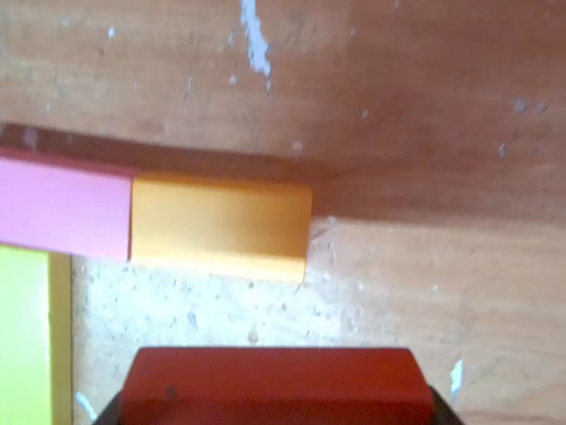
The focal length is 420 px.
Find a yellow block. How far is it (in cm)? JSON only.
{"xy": [25, 330], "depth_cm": 16.1}
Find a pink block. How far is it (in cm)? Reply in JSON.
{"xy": [46, 203], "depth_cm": 14.7}
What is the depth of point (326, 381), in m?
0.083
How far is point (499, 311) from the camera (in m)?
0.158
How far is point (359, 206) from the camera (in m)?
0.155
